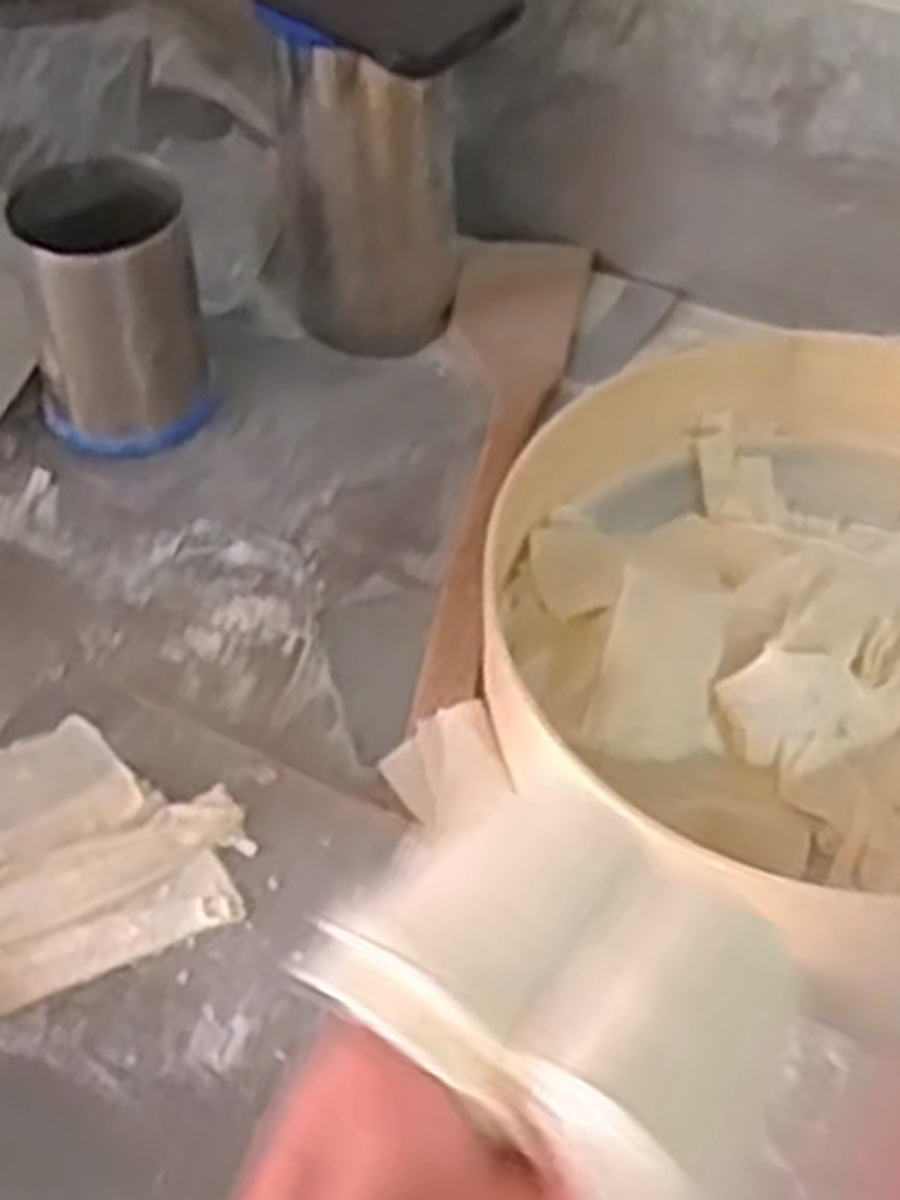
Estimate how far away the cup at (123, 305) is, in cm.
77.4
